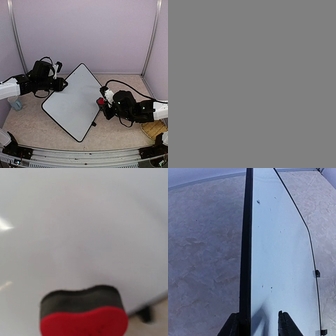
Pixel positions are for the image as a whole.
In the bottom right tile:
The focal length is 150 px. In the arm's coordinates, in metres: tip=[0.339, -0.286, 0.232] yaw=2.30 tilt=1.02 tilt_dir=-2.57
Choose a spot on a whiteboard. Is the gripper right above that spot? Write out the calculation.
Whiteboard: pixel (283, 260)
Spot straight below the gripper: (259, 318)
Gap right in the picture ≈ 0.040 m
Gap up in the picture ≈ 0.066 m
Picture right, in the arm's axes = (cos(yaw), sin(yaw)) = (cos(2.30), sin(2.30)) = (-0.666, 0.746)
Picture up, in the arm's axes = (-sin(yaw), cos(yaw)) = (-0.746, -0.666)
Move = gap right * picture right + gap up * picture up = 0.040 * (-0.666, 0.746) + 0.066 * (-0.746, -0.666) = (-0.076, -0.014) m
Target = tip + move = (0.339, -0.286) + (-0.076, -0.014) = (0.263, -0.300) m
Distance to move = sqrt((-0.076)^2 + (-0.014)^2) = 0.077 m
Lined up (within 0.02 m)? 0.077 >= 0.02, so no
